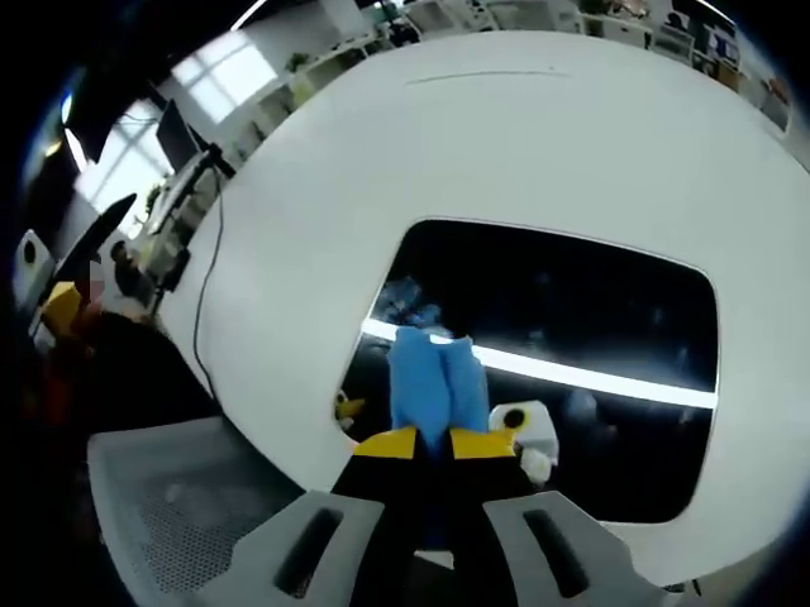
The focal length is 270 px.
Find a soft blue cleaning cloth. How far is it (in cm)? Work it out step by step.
Position in the image: (437, 378)
Edge pixels: (391, 392), (485, 389)
Size in the image = √((485 - 391)² + (392 - 389)²) = 94 px
Real size ≈ 4.2 cm
Depth = focal length · real size / size in the image = 270 · 4.2 / 94 = 12.1 cm
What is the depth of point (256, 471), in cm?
15.8
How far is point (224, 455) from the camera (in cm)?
17.1
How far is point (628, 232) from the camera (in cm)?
13.6
